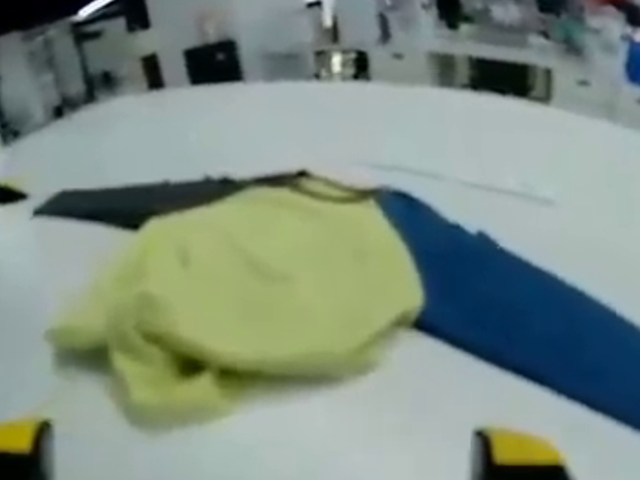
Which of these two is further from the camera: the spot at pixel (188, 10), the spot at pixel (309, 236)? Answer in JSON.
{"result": "spot at pixel (188, 10)"}
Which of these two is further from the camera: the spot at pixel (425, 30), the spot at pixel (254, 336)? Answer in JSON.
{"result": "spot at pixel (425, 30)"}
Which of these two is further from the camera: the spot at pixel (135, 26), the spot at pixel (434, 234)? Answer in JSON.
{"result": "spot at pixel (135, 26)"}
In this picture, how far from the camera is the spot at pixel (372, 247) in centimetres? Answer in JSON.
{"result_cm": 36.5}
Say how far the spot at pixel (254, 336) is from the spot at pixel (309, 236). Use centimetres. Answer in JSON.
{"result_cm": 15.8}
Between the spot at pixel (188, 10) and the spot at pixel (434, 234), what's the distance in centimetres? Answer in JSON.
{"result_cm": 306.1}
